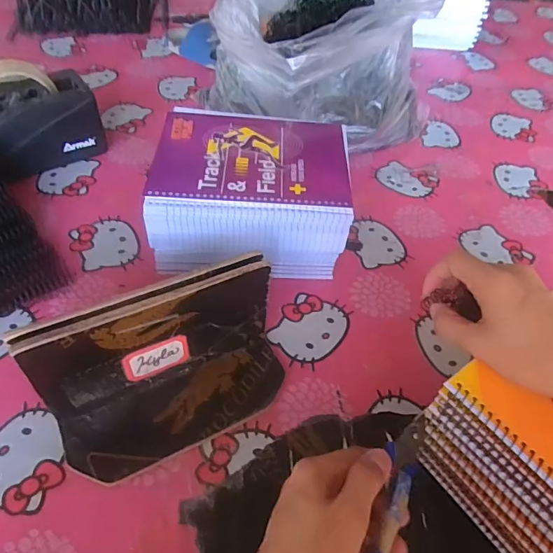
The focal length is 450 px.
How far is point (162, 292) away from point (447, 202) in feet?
1.465

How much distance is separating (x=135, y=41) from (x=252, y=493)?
876 mm

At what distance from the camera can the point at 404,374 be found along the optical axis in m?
0.449

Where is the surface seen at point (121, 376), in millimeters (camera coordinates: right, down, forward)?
(-132, 85, 385)

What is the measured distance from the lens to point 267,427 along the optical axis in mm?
405

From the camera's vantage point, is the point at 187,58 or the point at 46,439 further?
the point at 187,58

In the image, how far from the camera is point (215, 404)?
408 mm

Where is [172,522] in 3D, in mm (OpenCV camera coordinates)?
(-81, 192, 353)

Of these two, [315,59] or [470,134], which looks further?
[470,134]

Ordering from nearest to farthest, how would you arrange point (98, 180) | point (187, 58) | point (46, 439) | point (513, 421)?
point (513, 421) < point (46, 439) < point (98, 180) < point (187, 58)

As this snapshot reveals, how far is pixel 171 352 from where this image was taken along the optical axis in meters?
0.392

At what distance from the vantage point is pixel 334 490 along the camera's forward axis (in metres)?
0.290

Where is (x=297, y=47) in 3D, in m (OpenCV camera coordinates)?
(0.023, -0.259, 0.511)

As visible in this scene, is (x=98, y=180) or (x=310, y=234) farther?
(x=98, y=180)

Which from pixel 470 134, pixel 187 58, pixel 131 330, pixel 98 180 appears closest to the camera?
pixel 131 330

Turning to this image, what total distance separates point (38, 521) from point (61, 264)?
26.6 centimetres

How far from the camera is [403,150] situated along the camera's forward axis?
709 mm

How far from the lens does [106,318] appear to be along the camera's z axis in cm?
32.7

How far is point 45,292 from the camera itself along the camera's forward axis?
0.484 metres

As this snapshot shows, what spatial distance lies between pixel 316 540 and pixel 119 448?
192mm

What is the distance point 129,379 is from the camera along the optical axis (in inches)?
15.29

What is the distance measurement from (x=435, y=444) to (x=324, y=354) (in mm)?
137

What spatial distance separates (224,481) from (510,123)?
0.750m
